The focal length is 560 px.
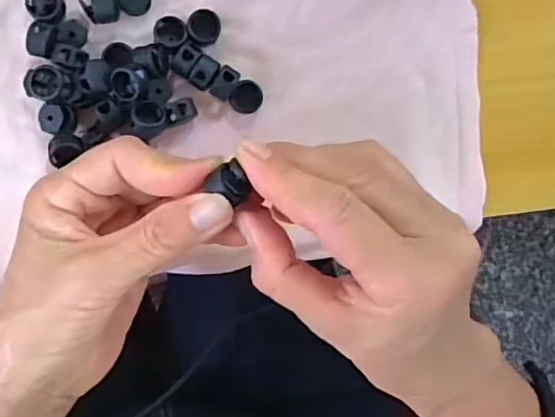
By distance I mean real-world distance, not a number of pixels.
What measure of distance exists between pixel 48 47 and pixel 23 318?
132 millimetres

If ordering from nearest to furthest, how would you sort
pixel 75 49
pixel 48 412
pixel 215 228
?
pixel 215 228
pixel 48 412
pixel 75 49

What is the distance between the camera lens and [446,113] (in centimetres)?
31.4

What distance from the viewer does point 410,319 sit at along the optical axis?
208 millimetres

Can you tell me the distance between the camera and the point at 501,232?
3.002 ft

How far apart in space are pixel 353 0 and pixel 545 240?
2.474 feet

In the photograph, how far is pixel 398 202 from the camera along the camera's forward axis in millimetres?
210

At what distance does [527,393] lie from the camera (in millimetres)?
274

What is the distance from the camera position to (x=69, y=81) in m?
0.272

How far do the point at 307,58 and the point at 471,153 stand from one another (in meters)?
0.107

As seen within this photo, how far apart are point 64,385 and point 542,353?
878mm

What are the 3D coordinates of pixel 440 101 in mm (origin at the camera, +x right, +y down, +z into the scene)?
(92, -60, 314)

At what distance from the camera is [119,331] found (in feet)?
0.840

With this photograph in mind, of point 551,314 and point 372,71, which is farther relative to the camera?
point 551,314

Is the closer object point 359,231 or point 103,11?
point 359,231

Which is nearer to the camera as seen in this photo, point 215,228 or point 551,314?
point 215,228

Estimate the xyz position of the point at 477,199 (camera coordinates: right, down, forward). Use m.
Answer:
(0.113, -0.005, 0.316)

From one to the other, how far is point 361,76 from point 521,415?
19.1 cm

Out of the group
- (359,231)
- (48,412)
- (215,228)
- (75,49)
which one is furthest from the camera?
(75,49)

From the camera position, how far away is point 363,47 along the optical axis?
12.15 inches

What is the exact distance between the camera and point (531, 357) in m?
0.917

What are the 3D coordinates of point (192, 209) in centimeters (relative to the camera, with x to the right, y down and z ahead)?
(-3.3, 0.1, 21.9)

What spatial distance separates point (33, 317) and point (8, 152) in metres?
0.105
